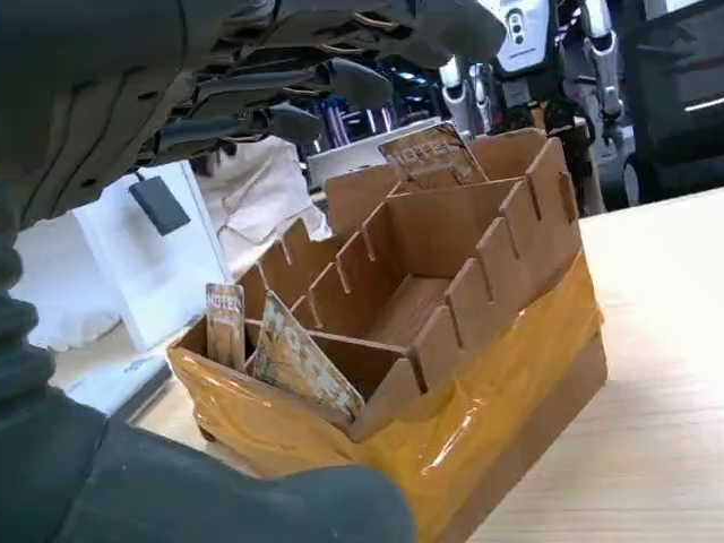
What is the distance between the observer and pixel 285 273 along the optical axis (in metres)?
0.333

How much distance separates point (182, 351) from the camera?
28.8 cm

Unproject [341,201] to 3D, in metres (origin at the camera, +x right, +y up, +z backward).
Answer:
(-0.014, 0.048, -0.340)

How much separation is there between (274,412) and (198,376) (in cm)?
8.9

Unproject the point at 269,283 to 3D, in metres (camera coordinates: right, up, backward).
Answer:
(-0.060, -0.008, -0.323)

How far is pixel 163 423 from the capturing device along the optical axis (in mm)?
346

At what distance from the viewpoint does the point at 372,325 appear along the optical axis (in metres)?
0.278

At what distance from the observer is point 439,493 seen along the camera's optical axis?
0.583 ft

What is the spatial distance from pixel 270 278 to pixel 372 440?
0.599 ft

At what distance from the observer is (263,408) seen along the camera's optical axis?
21.8cm

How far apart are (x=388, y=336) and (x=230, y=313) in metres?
0.090

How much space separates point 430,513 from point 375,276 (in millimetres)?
135

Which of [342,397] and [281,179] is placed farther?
[281,179]

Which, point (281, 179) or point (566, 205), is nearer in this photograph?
point (566, 205)

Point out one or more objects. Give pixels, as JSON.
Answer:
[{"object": "slotted cardboard box", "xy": [425, 328]}]

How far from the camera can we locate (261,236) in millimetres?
849

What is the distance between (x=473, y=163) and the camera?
0.230 metres

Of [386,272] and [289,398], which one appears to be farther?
[386,272]
